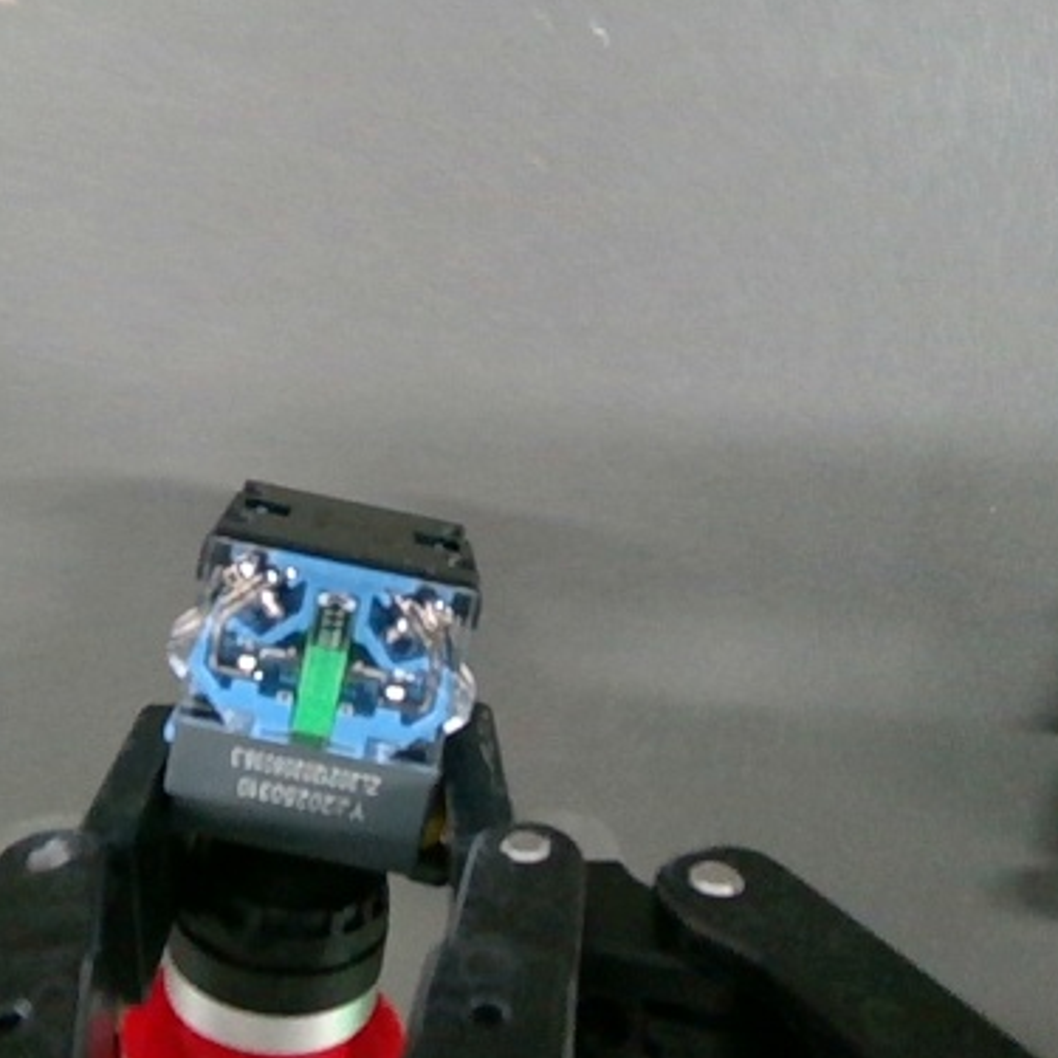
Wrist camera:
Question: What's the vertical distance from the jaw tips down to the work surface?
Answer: approximately 0.047 meters

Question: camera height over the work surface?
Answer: approximately 0.197 meters

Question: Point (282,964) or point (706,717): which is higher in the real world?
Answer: point (282,964)

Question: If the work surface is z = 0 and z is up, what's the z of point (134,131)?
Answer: approximately 0.000 meters

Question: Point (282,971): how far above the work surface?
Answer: approximately 0.076 meters

